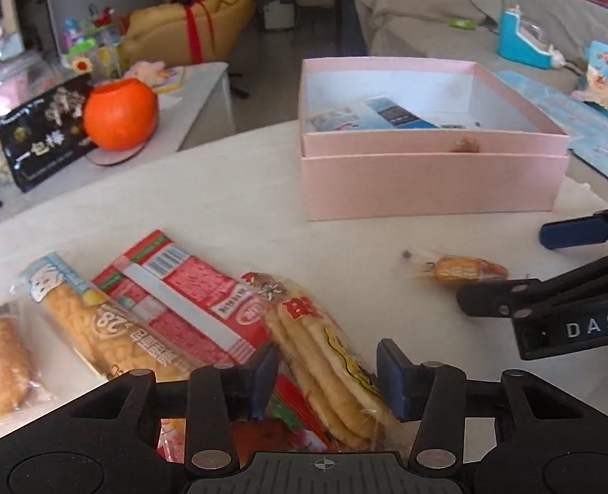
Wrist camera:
### Less than 7cm between the lens and the spot at x=359, y=403?
No.

### Does the spot at x=504, y=172 appear deeper in the image than the spot at x=542, y=27?
No.

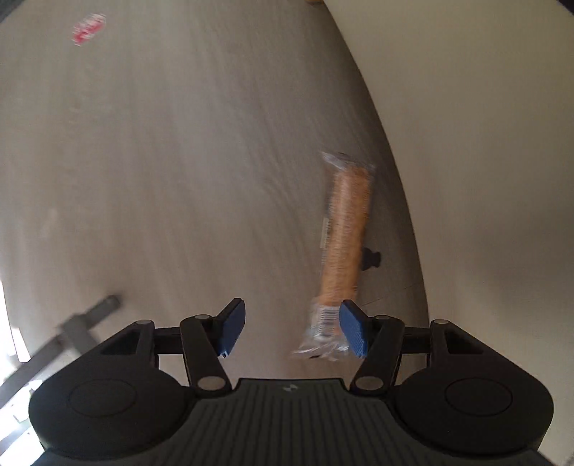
### Less than 30cm between the lens and the spot at x=185, y=213?
Yes.

### Does the spot at x=290, y=137 appear deeper in the image than the spot at x=369, y=364?
Yes.

